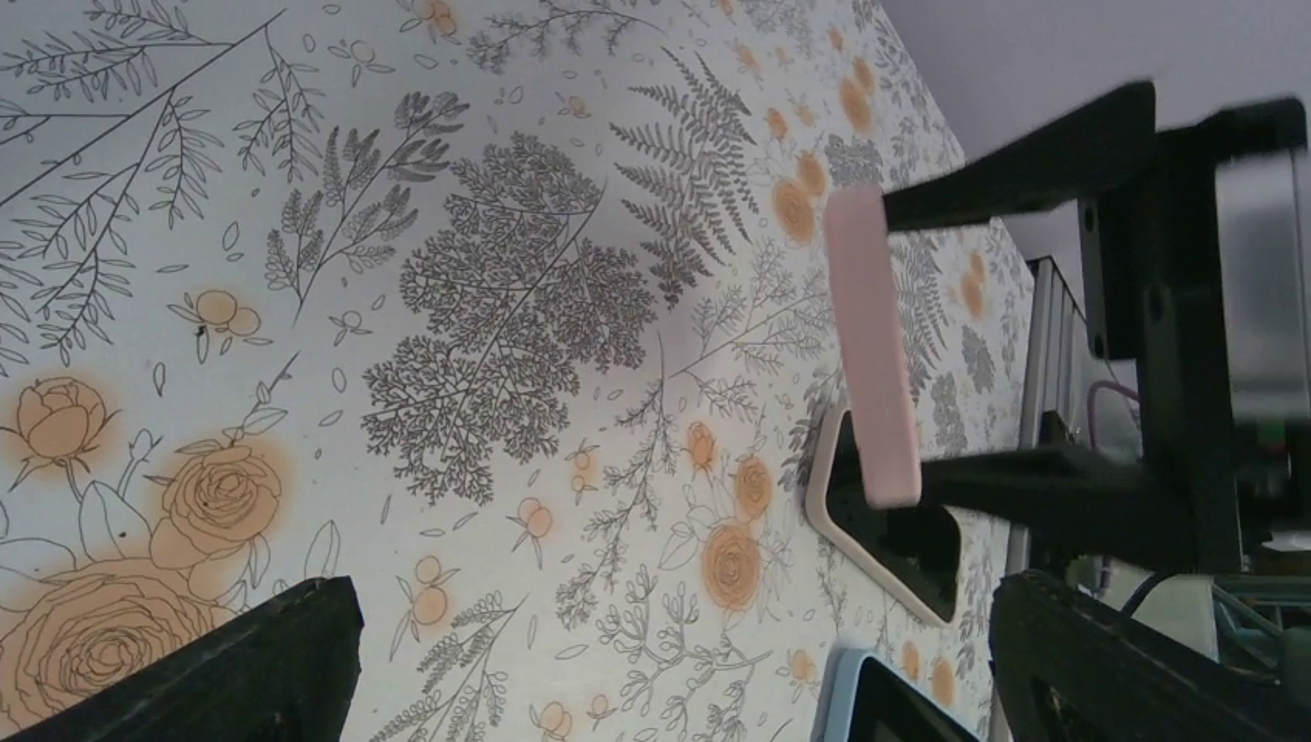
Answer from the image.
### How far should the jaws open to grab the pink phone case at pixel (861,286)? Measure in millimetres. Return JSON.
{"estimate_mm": 13}

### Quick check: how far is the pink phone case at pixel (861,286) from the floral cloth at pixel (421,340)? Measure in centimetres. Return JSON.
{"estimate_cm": 14.7}

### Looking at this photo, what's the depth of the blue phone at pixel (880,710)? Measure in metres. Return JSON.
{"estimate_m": 0.341}

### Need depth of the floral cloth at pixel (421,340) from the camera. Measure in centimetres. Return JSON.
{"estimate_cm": 22.5}

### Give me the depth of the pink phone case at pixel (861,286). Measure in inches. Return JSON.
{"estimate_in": 5.8}

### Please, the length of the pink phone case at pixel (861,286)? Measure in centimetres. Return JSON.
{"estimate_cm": 7.3}

